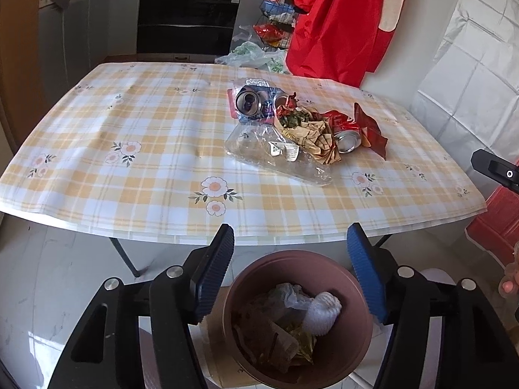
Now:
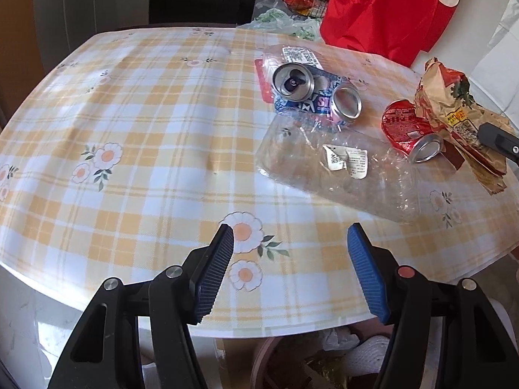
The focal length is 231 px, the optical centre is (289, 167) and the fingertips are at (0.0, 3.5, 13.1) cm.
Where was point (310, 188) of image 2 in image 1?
[258, 165]
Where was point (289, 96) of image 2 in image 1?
[246, 113]
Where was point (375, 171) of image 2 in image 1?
[304, 157]
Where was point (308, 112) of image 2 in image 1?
[260, 122]
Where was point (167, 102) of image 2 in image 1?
[168, 118]
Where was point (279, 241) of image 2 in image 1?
[236, 192]
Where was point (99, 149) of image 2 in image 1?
[124, 144]
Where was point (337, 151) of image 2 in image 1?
[278, 145]
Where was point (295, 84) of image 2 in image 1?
[249, 104]
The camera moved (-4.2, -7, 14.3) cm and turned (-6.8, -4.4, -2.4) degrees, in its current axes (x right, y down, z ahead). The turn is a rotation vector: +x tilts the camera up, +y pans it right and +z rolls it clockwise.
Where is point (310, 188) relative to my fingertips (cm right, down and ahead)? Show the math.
Same point in image 1: (258, 165)
Lens distortion: small
Corrected for the turn = (258, 165) rotated by (6.8, 4.4, 2.4) degrees = (276, 137)
Shift in y = 137 - 188 = -51 px
Pixels from centre = 137 - 167 = -30 px
Depth = (focal length * move down - pixels from centre * move ahead) / shift = (231 * (-7) - (-30) * 14.3) / (-51) = (-1617 - (-429)) / (-51) = -1188 / (-51) = 23.3 cm
Right of the camera = (x - centre x) * depth / focal length = (310 - 289) * 23.3 / 231 = 2.1 cm
Down from the camera = (y - centre y) * depth / focal length = (188 - 167) * 23.3 / 231 = 2.1 cm
Offset = (right, down, depth) - fingertips = (2.1, 2.1, 23.3) - (0.0, 3.5, 13.1) = (2.1, -1.4, 10.2) cm
Between the fingers? no
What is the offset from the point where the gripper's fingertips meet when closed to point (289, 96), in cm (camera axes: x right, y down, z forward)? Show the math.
Same point in image 1: (246, 113)
Lens distortion: too large to triangulate
Estimated depth ≈ 27.5 cm
Right of the camera ≈ 0.1 cm
Down from the camera ≈ -8.7 cm
Offset = (right, down, depth) - fingertips = (0.1, -8.7, 27.5) - (0.0, 3.5, 13.1) = (0.1, -12.2, 14.4) cm
Between the fingers? no
